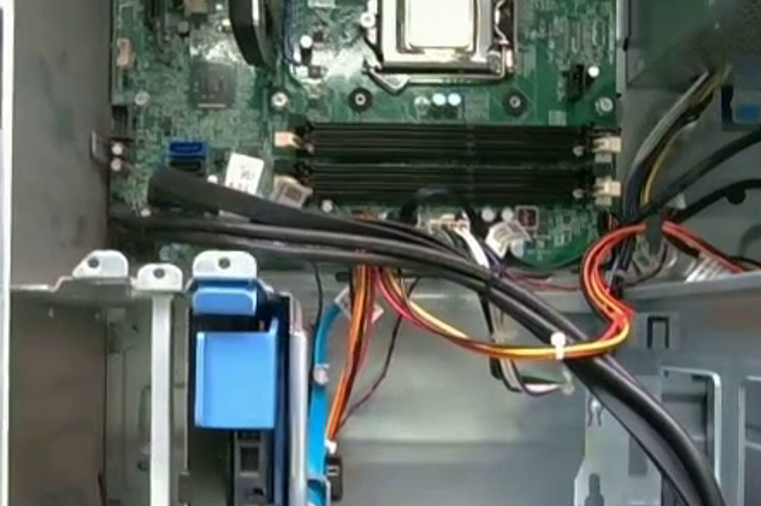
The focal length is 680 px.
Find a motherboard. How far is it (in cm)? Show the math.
Location: (381, 61)
Edge pixels: (112, 86), (615, 86)
Size in pixels = 615 - 112 = 503 px
True size ≈ 24.6 cm
Distance = focal length * true size / size in pixels = 680 * 24.6 / 503 = 33.3 cm
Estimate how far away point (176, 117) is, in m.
0.330
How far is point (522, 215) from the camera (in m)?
0.325
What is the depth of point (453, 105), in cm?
32.8
